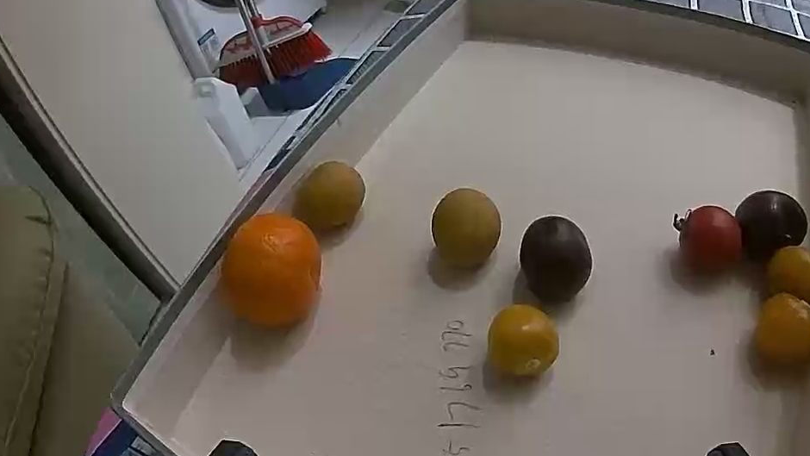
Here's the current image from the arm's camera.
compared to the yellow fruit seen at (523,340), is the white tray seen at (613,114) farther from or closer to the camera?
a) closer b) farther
b

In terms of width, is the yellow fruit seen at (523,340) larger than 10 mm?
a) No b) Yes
b

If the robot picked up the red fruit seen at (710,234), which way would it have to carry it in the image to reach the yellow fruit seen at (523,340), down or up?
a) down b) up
a

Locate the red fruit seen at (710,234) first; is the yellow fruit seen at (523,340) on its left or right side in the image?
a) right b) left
b

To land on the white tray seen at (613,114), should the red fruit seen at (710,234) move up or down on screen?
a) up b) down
a

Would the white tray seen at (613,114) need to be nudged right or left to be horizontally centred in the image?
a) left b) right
a

